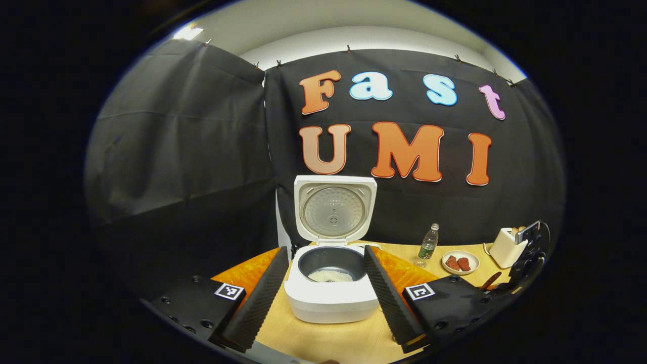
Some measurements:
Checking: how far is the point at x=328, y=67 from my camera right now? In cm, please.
~80.3 cm.
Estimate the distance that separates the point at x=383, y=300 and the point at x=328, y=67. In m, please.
~1.209 m.
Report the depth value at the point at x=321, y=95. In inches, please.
~34.2 in.
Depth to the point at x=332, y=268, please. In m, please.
~0.544 m.
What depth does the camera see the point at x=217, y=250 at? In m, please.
~0.643 m.
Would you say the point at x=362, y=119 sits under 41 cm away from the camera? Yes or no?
No.
